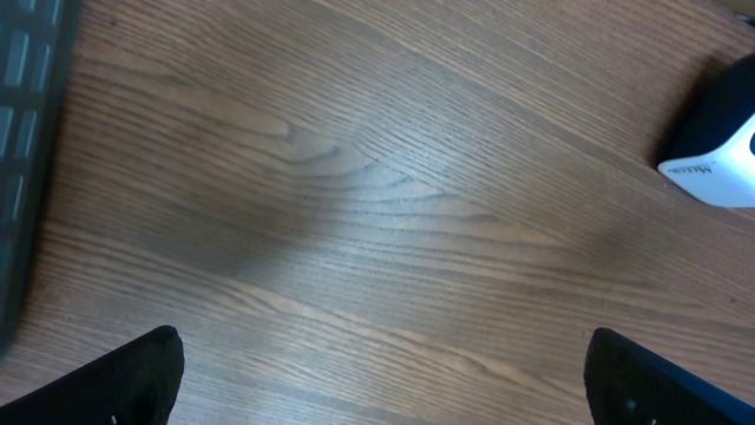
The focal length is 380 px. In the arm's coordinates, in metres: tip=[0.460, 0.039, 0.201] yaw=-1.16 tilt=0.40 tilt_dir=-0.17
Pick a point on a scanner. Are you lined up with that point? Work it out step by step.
Scanner: at (717, 148)
Where the gripper would land: (317, 224)
Gap right in the picture ≈ 0.307 m
Gap up in the picture ≈ 0.063 m
Picture right, in the arm's axes = (cos(yaw), sin(yaw)) = (cos(-1.16), sin(-1.16)) = (0.399, -0.917)
Picture up, in the arm's axes = (-sin(yaw), cos(yaw)) = (0.917, 0.399)
Move = gap right · picture right + gap up · picture up = 0.307 · (0.399, -0.917) + 0.063 · (0.917, 0.399) = (0.180, -0.256) m
New position = tip + move = (0.460, 0.039) + (0.180, -0.256) = (0.640, -0.217) m
Distance to move = √(0.180² + (-0.256)²) = 0.313 m
Lined up (within 0.02 m)? 0.313 ≥ 0.02, so no
